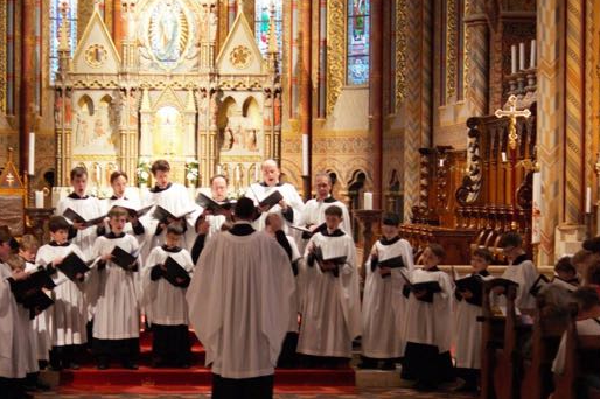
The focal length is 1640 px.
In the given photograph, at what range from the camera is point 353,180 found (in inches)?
1235

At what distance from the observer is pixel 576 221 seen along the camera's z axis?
18.2 m

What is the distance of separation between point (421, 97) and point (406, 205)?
1.97 m

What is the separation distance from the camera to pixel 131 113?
2964 centimetres

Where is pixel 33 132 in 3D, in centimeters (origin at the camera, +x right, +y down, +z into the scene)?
(-501, -126, 3051)

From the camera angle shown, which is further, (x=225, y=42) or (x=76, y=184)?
(x=225, y=42)

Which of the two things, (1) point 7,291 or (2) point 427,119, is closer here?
(1) point 7,291

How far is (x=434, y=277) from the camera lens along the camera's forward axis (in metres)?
14.9

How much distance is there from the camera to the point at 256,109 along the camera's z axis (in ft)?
99.2

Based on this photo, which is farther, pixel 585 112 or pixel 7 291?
pixel 585 112

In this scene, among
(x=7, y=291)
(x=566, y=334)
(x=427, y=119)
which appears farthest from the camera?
(x=427, y=119)

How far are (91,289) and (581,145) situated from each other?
19.8ft

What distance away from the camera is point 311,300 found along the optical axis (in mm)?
15405

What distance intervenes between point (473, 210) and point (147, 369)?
7856 millimetres

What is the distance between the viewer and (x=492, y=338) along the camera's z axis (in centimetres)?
1240

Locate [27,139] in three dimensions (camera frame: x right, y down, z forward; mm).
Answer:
(-5185, -1144, 30923)

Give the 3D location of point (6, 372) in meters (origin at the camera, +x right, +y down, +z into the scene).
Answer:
(-2.36, 1.39, 13.07)

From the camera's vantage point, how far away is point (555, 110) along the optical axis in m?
18.3

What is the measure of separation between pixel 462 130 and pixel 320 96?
21.9ft

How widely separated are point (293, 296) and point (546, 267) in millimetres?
5065

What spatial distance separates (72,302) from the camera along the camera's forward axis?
1525 cm

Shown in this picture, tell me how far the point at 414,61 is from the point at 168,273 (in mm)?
13760

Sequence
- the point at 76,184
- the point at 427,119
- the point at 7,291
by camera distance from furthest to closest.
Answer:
the point at 427,119, the point at 76,184, the point at 7,291
